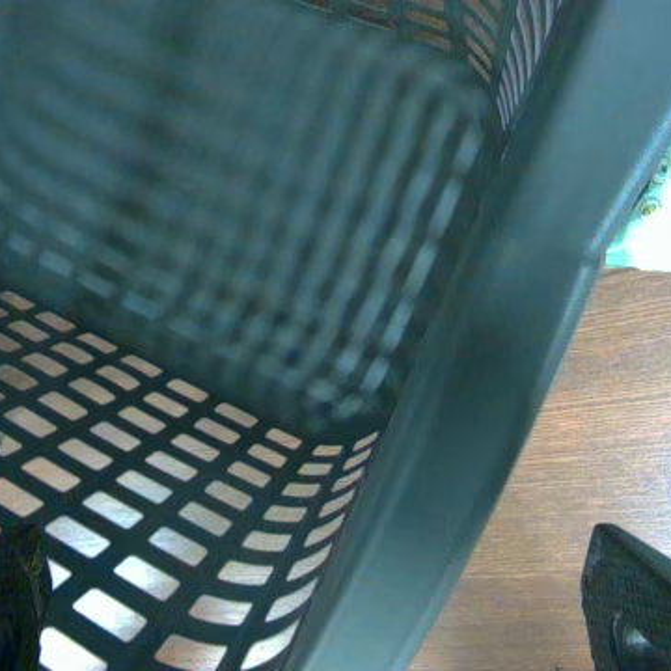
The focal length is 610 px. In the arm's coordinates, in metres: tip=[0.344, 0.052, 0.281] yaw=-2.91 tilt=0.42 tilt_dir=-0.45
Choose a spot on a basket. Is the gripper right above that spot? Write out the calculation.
Basket: pixel (164, 245)
Going straight down, the gripper lands at: (346, 514)
Offset right in the picture: about -0.201 m
Offset up in the picture: about 0.041 m
Picture right, in the arm's axes = (cos(yaw), sin(yaw)) = (cos(-2.91), sin(-2.91)) = (-0.973, -0.230)
Picture up, in the arm's axes = (-sin(yaw), cos(yaw)) = (0.230, -0.973)
Move = offset right * picture right + offset up * picture up = -0.201 * (-0.973, -0.230) + 0.041 * (0.230, -0.973) = (0.205, 0.006) m
Target = tip + move = (0.344, 0.052) + (0.205, 0.006) = (0.549, 0.058) m
Distance to move = sqrt(0.205^2 + 0.006^2) = 0.205 m
Lined up (within 0.02 m)? 0.205 >= 0.02, so no
